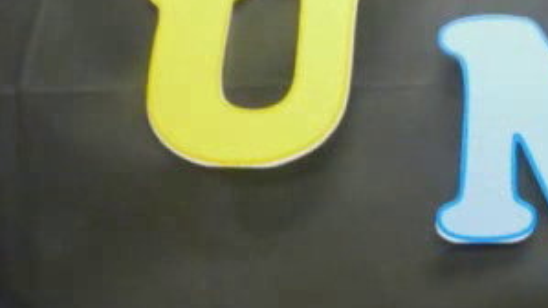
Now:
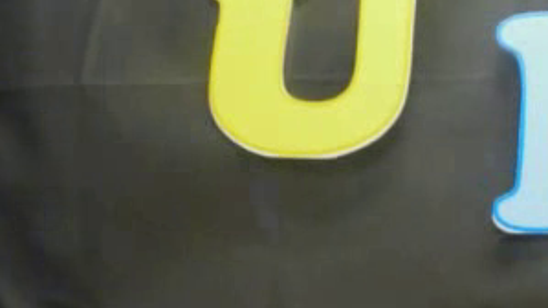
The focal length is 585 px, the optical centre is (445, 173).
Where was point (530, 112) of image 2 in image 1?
[474, 118]
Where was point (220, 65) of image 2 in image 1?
[159, 71]
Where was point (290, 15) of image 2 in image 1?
[230, 20]
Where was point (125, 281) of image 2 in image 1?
[66, 294]
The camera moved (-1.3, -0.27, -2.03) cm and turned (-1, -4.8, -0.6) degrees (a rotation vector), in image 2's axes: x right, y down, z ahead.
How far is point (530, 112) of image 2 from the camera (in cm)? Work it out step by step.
Same point in image 1: (474, 118)
Lens distortion: too large to triangulate
Estimated depth ≈ 78.7 cm
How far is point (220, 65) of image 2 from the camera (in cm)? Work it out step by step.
Same point in image 1: (159, 71)
Lens distortion: too large to triangulate
Estimated depth ≈ 81.7 cm
